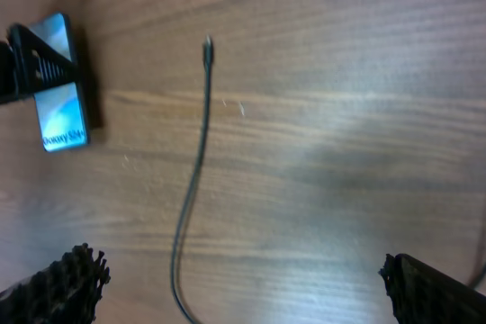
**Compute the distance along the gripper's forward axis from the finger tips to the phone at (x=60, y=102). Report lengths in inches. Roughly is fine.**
11 inches

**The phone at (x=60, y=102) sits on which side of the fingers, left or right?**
left

